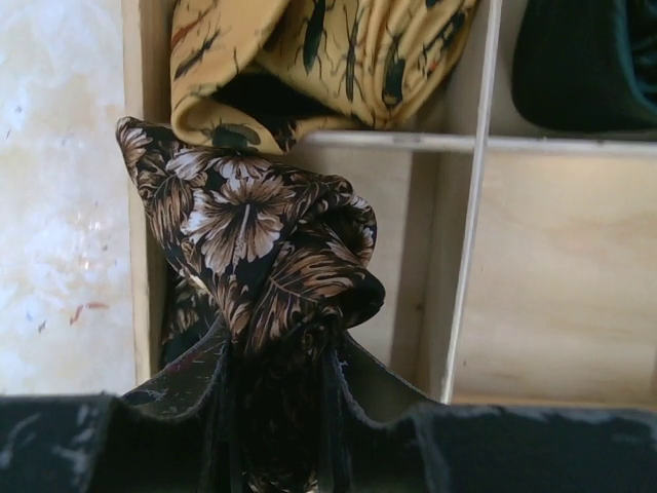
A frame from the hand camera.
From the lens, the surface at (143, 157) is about 4.9 inches away.
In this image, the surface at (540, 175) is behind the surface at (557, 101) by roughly 1.3 inches.
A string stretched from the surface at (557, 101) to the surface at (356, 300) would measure 4.3 inches.
